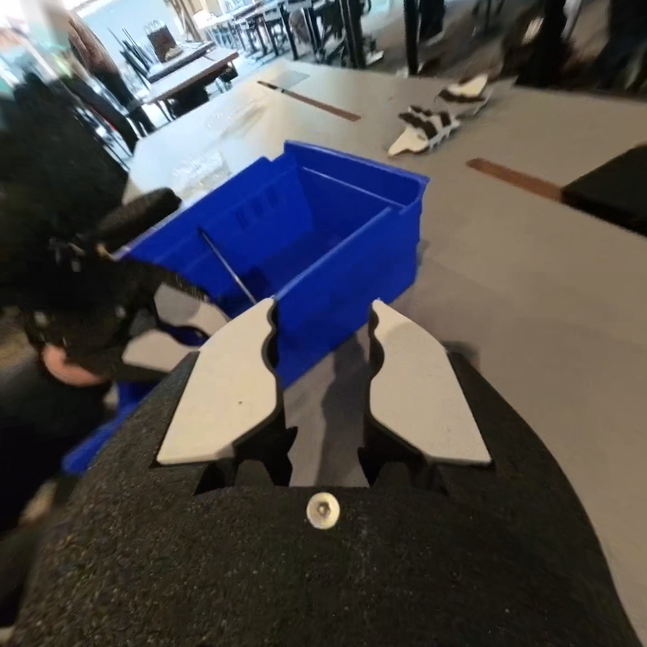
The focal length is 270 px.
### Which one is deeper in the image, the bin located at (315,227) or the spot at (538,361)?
the bin located at (315,227)

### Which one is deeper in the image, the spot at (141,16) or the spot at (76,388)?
the spot at (141,16)

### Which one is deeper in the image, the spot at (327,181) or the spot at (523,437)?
the spot at (327,181)

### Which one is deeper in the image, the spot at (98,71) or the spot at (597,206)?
the spot at (98,71)

